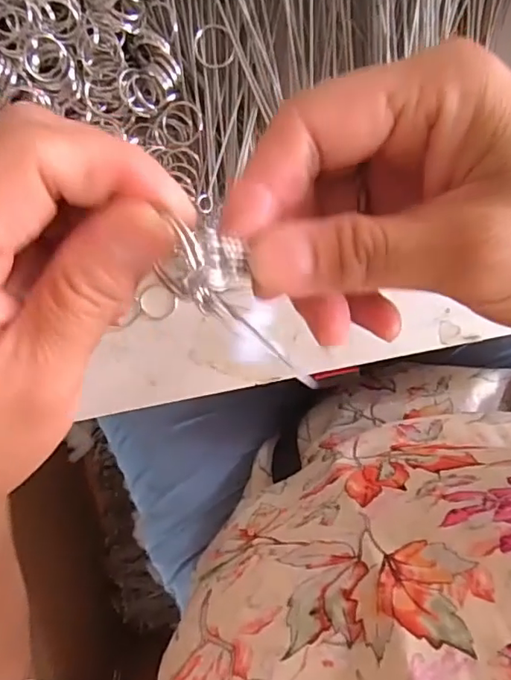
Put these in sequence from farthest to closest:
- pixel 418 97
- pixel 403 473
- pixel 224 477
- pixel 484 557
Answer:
pixel 224 477, pixel 403 473, pixel 484 557, pixel 418 97

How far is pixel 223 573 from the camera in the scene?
257mm

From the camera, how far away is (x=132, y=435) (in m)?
0.438

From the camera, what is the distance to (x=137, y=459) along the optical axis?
0.442m

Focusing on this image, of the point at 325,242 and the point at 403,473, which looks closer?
the point at 325,242

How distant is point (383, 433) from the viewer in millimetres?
335

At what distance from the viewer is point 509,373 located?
377 millimetres

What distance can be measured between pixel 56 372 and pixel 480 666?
0.157 meters

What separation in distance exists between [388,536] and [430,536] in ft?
0.058

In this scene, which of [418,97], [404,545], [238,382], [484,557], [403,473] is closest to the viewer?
[418,97]

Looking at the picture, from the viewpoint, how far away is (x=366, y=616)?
20.3 centimetres

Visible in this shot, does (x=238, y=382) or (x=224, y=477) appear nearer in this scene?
(x=238, y=382)

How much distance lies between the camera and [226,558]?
27.4 cm

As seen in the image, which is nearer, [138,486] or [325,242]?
[325,242]

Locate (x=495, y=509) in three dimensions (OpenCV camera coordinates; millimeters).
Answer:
(93, 66, 213)

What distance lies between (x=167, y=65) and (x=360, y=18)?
114mm

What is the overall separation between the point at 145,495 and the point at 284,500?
175 millimetres

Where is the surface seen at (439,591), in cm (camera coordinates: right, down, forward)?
(6.6, 9.1, 19.8)

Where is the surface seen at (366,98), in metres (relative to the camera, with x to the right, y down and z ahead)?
(0.027, -0.058, 0.133)

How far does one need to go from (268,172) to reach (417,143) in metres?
0.038

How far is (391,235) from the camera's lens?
0.136 m

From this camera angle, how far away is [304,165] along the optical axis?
13.9cm
